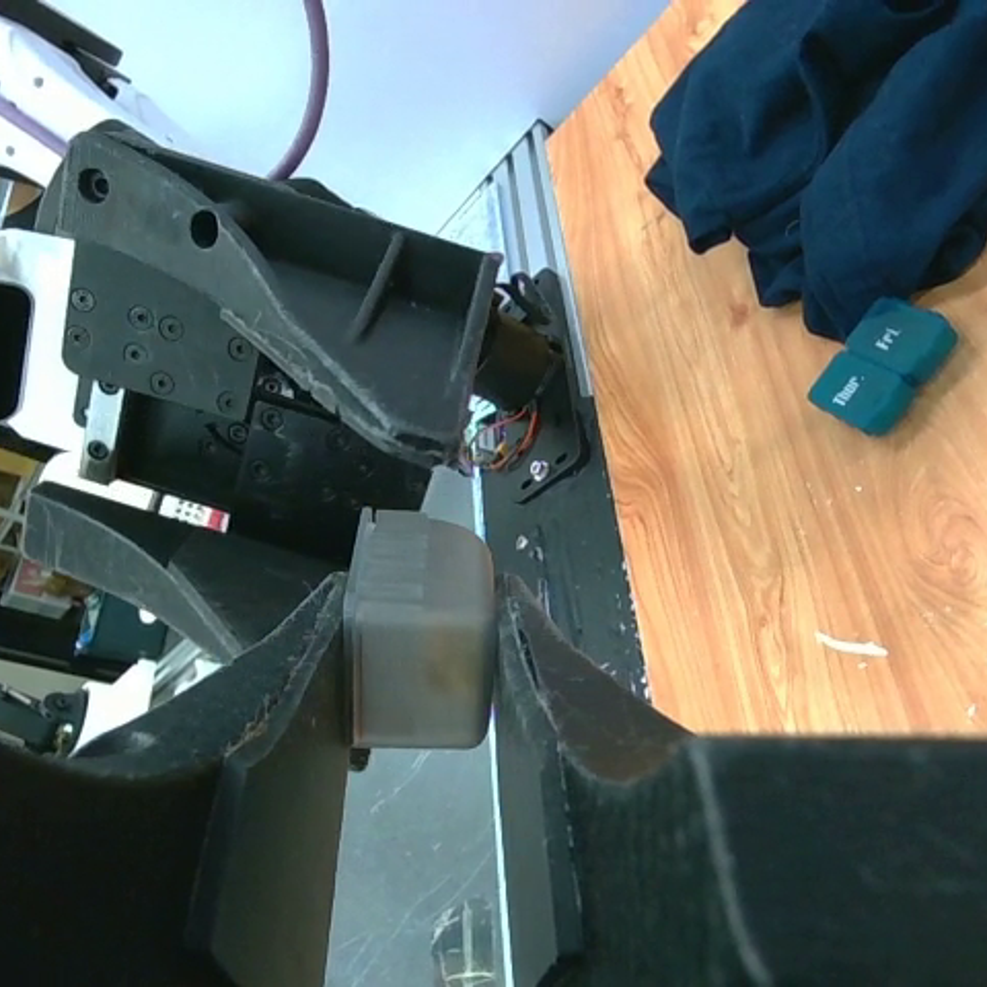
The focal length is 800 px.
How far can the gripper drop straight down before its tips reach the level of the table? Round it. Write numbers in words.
ten inches
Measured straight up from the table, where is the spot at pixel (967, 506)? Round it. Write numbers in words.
zero inches
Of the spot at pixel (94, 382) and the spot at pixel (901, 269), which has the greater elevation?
the spot at pixel (94, 382)
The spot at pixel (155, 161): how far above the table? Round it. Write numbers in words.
thirteen inches
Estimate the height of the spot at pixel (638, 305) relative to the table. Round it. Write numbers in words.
zero inches
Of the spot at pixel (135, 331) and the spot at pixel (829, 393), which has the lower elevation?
the spot at pixel (829, 393)
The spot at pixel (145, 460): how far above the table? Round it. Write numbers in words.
twelve inches
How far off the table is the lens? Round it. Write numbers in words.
thirteen inches
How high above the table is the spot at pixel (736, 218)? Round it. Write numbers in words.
two inches
